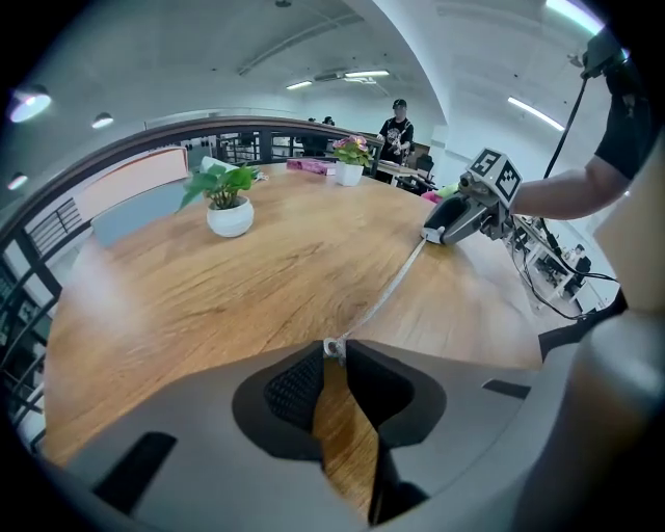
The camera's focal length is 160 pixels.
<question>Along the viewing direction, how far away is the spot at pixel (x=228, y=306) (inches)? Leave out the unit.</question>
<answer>4.7</answer>
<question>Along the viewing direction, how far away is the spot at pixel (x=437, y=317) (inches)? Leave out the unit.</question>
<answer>5.6</answer>
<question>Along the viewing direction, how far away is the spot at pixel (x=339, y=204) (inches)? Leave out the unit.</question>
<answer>13.0</answer>
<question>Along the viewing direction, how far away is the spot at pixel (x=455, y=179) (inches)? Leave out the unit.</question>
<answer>133.0</answer>
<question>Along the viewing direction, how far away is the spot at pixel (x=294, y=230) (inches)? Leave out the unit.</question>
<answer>8.8</answer>
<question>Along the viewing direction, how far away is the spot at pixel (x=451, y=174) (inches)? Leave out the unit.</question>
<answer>132.9</answer>
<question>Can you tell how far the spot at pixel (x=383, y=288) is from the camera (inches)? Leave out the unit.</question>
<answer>6.4</answer>
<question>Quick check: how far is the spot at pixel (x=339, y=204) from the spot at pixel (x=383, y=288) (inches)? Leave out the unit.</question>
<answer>9.2</answer>
